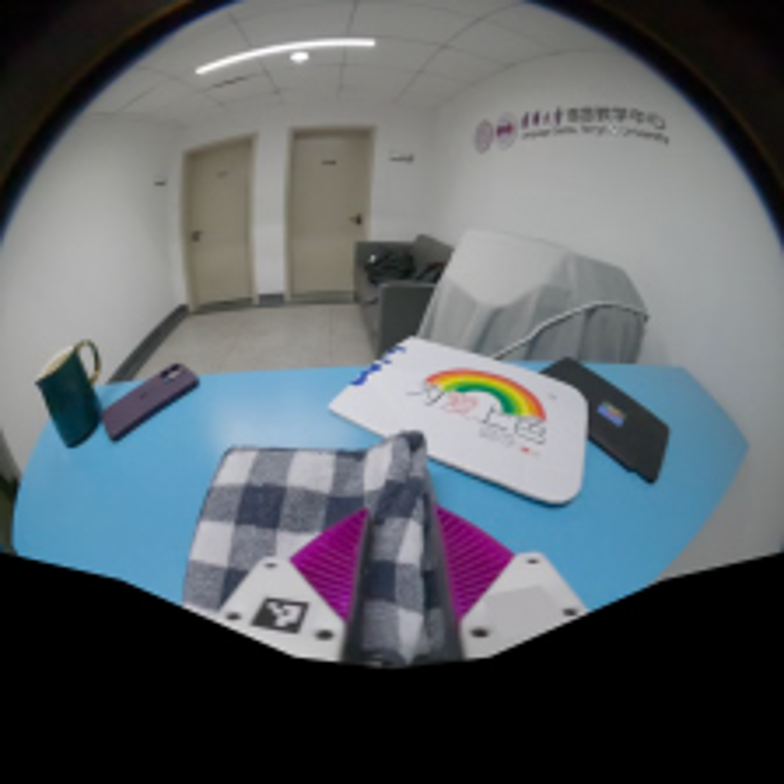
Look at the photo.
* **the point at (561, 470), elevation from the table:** 1.5 cm
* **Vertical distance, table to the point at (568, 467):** 1.6 cm
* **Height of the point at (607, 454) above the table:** 0.0 cm
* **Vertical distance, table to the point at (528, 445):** 1.5 cm
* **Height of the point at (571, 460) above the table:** 1.7 cm
